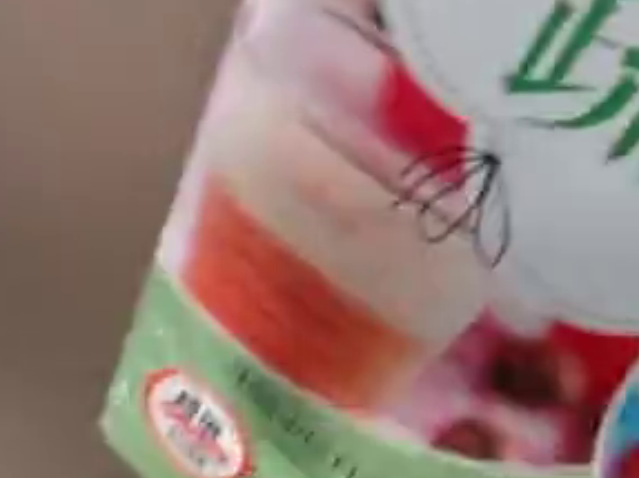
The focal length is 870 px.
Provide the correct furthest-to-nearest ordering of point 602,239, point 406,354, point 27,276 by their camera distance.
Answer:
point 27,276 → point 406,354 → point 602,239

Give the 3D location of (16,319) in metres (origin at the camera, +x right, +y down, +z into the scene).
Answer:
(-0.110, 0.029, 0.307)

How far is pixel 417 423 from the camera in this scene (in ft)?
0.492

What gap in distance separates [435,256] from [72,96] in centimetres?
14.8

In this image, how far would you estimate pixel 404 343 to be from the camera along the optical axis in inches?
5.69

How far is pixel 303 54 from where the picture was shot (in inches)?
5.27

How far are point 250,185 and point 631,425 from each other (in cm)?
7.2

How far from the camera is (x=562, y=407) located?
13.2cm

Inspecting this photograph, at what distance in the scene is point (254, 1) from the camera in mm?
136

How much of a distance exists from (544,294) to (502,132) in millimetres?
25

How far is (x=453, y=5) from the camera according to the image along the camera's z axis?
0.117 meters

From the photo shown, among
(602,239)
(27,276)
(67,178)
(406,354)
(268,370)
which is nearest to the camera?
(602,239)

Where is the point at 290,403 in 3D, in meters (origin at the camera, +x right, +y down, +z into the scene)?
(-0.006, 0.032, 0.167)

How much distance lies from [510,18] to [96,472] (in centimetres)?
25.8

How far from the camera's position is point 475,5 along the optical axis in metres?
0.115

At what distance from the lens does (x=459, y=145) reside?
0.408ft

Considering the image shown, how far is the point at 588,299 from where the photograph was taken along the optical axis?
122mm

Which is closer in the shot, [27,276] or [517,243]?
[517,243]

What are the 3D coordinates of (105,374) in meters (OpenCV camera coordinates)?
(-0.073, 0.046, 0.289)

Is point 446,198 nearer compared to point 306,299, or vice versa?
point 446,198

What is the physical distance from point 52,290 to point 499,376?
0.631 ft

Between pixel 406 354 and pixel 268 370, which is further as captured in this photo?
pixel 268 370
